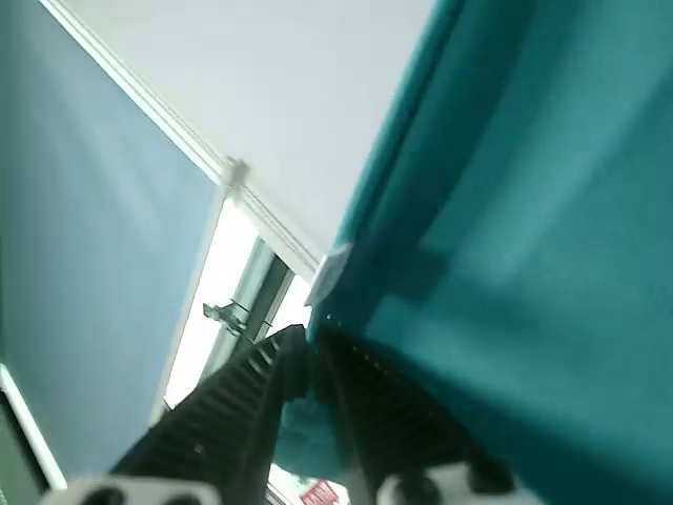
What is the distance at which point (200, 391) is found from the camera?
0.101m

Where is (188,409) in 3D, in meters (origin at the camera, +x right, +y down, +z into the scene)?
(-0.029, 0.031, 0.096)

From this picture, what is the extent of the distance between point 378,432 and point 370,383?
0.056ft

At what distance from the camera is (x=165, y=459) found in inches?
3.25

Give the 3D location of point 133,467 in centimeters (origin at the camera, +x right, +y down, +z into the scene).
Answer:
(-3.4, 3.6, 8.0)

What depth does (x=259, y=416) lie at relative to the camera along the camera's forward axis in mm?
95

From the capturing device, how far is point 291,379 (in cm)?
12.2

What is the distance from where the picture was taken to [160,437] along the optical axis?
0.288ft

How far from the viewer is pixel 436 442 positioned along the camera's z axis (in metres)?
0.089

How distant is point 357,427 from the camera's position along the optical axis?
9.3 cm

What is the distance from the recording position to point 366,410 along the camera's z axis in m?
0.097

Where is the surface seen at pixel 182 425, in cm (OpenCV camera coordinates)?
(-2.9, 3.3, 9.1)

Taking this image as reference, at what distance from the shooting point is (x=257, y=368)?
0.111 metres
